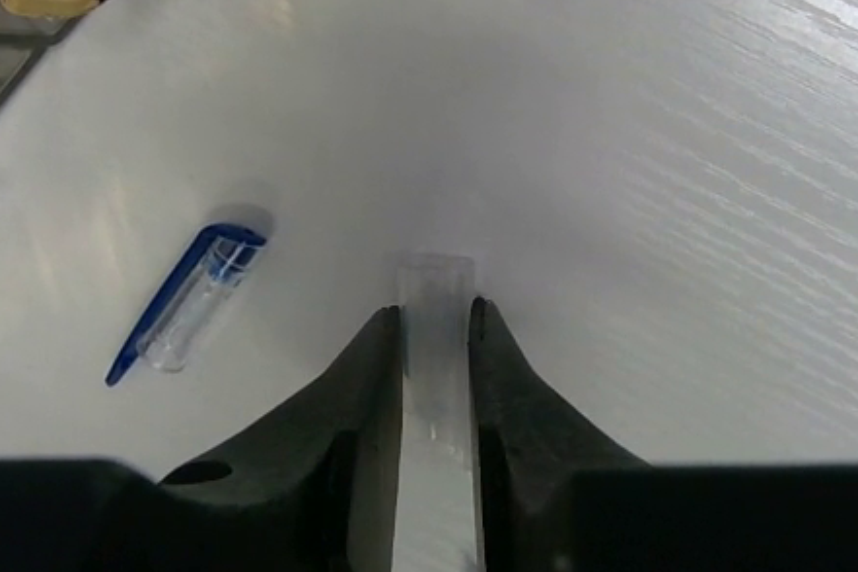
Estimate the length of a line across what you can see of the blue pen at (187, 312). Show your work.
Physical span ≈ 1.2 cm
Endpoints: (158, 292), (206, 325)
Span in pixels = sqrt((206 - 158)^2 + (325 - 292)^2) = 58 px
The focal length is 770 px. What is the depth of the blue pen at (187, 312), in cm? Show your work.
Distance = focal length * physical span / span in pixels = 770 * 1.2 / 58 = 15.9 cm
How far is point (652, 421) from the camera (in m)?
0.15
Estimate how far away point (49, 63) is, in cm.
15.7
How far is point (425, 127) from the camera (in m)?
0.15
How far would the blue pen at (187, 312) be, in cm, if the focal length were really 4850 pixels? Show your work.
Distance = focal length * physical span / span in pixels = 4850 * 1.2 / 58 = 100.3 cm
